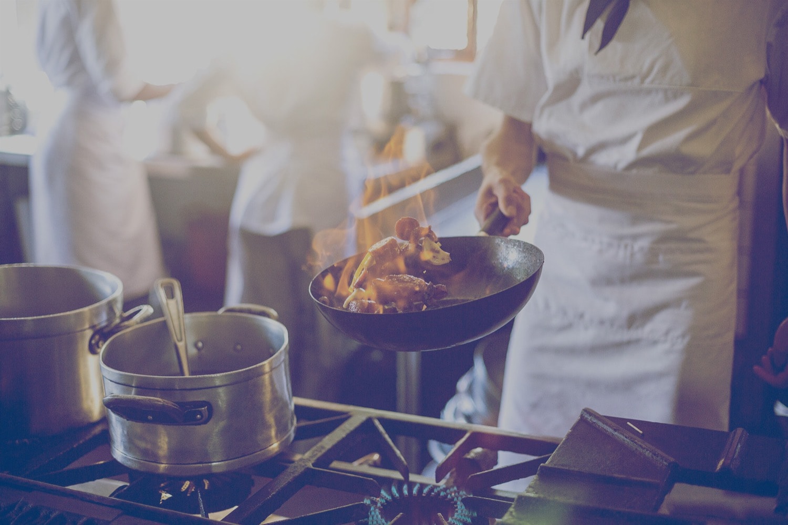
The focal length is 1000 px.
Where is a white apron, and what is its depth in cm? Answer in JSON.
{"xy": [626, 302], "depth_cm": 165.4}
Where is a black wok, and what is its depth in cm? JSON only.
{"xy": [460, 313], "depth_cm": 124.4}
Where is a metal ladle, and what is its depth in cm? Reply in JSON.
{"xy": [174, 317], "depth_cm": 136.2}
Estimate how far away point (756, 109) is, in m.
1.59
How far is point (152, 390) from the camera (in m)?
1.22
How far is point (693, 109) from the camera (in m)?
1.55
